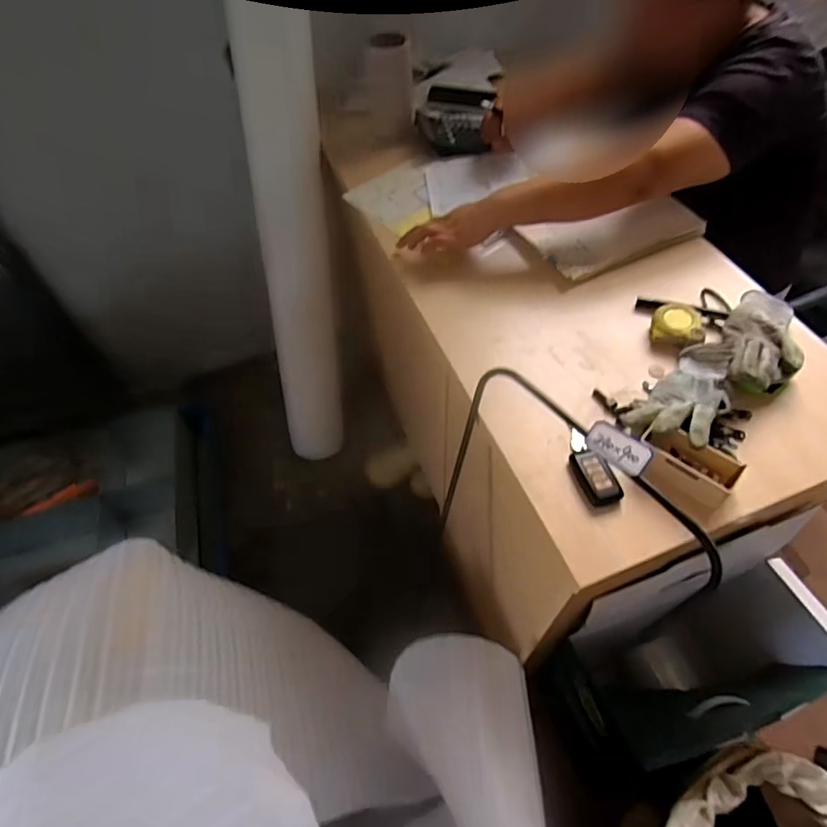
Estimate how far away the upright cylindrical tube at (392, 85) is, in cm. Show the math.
Opposite edges: (387, 31), (392, 138)
Physical size ≈ 19.8 cm
Size in pixels = √((392 − 387)² + (138 − 31)²) = 107 px
Focal length ≈ 540 px
Depth = focal length × physical size / size in pixels = 540 × 19.8 / 107 = 99.9 cm
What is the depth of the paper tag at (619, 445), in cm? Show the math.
Opposite edges: (588, 431), (647, 465)
Physical size ≈ 7.0 cm
Size in pixels = √((647 − 588)² + (465 − 431)²) = 68 px
Depth = focal length × physical size / size in pixels = 540 × 7.0 / 68 = 55.6 cm
